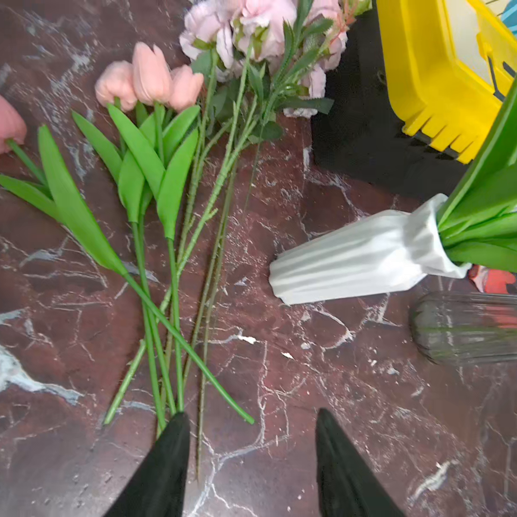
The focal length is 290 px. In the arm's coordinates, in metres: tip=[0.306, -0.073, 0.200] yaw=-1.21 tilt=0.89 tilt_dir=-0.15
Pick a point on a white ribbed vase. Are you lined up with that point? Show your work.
White ribbed vase: at (377, 255)
Where the gripper would land, going straight down: (138, 375)
Offset right in the picture ≈ 0.126 m
Offset up in the picture ≈ 0.081 m
Picture right, in the arm's axes = (cos(yaw), sin(yaw)) = (cos(-1.21), sin(-1.21)) = (0.353, -0.936)
Picture up, in the arm's axes = (-sin(yaw), cos(yaw)) = (0.936, 0.353)
Move = offset right × picture right + offset up × picture up = 0.126 × (0.353, -0.936) + 0.081 × (0.936, 0.353) = (0.120, -0.089) m
Target = tip + move = (0.306, -0.073) + (0.120, -0.089) = (0.426, -0.162) m
Distance to move = √(0.120² + (-0.089)²) = 0.149 m
Lined up (within 0.02 m)? 0.149 ≥ 0.02, so no
